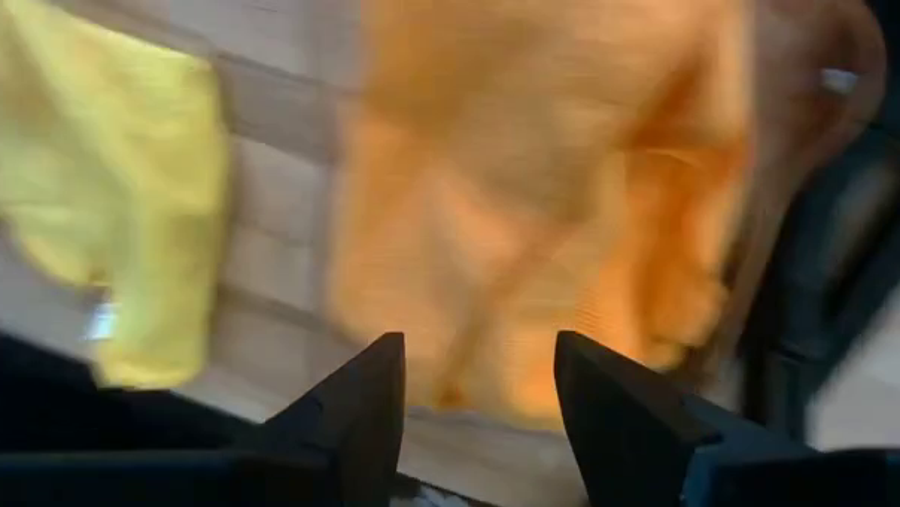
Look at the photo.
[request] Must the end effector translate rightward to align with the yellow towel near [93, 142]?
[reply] No
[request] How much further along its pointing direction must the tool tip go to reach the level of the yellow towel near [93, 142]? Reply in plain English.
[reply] 12.8 cm from the fingertips.
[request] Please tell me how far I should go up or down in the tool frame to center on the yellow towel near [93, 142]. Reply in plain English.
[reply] Should be 3.4 cm up.
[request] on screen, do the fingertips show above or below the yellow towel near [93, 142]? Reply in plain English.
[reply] In the picture, the fingertips are below the yellow towel near [93, 142].
